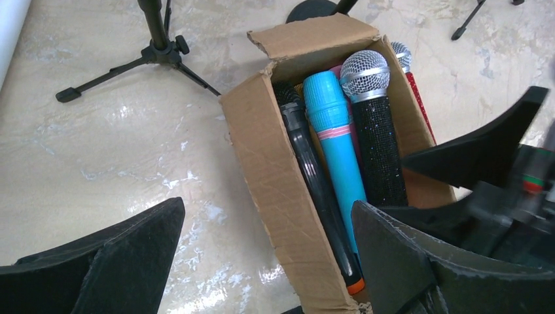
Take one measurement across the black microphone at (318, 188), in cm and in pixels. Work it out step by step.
Actual span ≈ 23.8 cm
Endpoints: (283, 82), (354, 293)
Span in the image = √((354 − 283)² + (293 − 82)²) = 223 px
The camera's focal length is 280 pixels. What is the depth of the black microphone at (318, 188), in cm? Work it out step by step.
Distance from the camera = focal length × actual span ÷ span in the image = 280 × 23.8 ÷ 223 = 29.9 cm
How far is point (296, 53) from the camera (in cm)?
25.8
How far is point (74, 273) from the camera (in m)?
0.07
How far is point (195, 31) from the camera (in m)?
0.37
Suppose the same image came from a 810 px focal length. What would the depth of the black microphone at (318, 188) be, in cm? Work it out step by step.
Distance from the camera = focal length × actual span ÷ span in the image = 810 × 23.8 ÷ 223 = 86.4 cm
